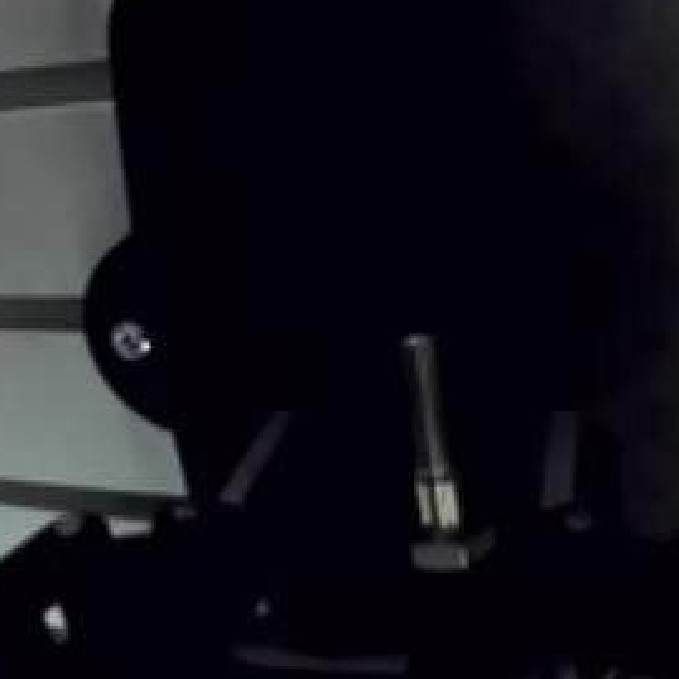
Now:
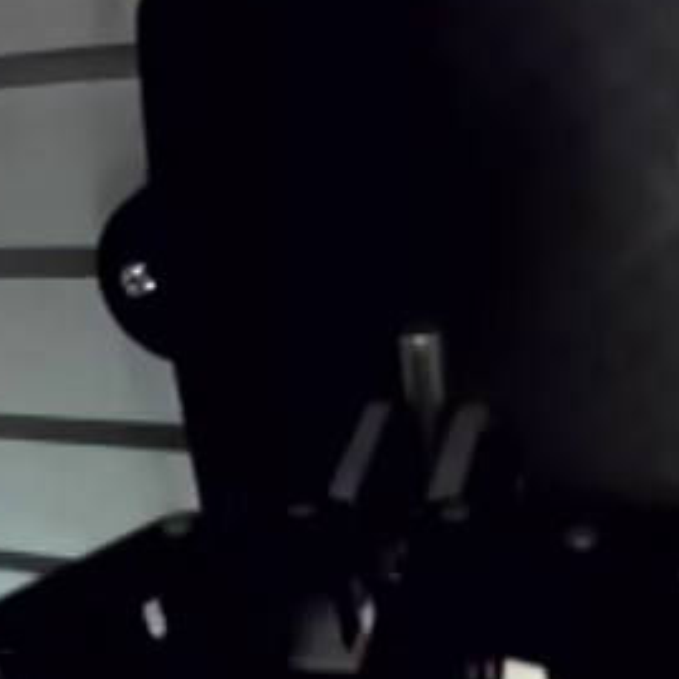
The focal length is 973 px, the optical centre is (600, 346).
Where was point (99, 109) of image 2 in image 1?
[81, 138]
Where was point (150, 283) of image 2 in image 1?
[145, 345]
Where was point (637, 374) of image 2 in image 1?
out of view
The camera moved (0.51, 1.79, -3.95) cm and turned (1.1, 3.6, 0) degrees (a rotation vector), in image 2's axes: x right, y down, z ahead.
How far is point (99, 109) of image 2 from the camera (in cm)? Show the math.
Match in image 1: (81, 138)
Lens distortion: too large to triangulate
Depth ≈ 20.1 cm
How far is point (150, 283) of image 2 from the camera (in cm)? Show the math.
Match in image 1: (145, 345)
Lens distortion: too large to triangulate
Depth ≈ 21.1 cm
